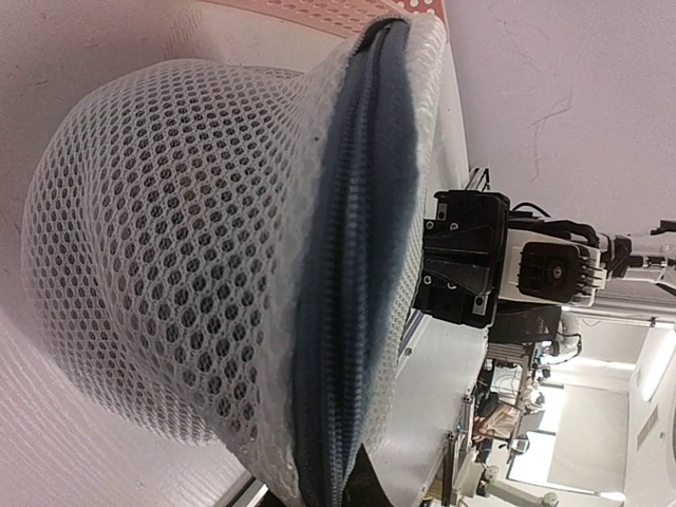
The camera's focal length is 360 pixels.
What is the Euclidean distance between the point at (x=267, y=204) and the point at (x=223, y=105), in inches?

1.6 in

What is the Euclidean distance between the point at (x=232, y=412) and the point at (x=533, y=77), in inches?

29.0 in

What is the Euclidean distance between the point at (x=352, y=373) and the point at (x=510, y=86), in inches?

28.4 in

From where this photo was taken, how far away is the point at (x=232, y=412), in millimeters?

72 mm

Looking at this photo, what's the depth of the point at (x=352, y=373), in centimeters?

6.6 cm

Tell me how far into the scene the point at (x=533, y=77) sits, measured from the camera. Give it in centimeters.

56.2 cm

